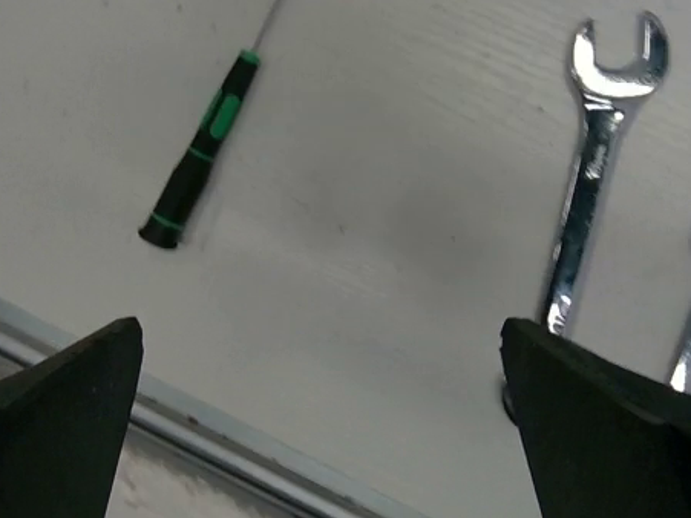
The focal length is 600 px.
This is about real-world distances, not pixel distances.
distance from pixel x=230, y=468 to pixel x=486, y=178 is roughly 7.7 in
distance from pixel x=579, y=296 to pixel x=204, y=157 is roughly 7.0 in
distance from pixel x=89, y=69 to pixel x=486, y=376 is roughly 9.2 in
Pixel x=486, y=376 is at a depth of 11.1 in.
Looking at pixel x=486, y=178 and pixel x=230, y=468, what sits nearer the lens is pixel x=486, y=178.
The distance between the lens and pixel x=204, y=157 is 10.5 in.
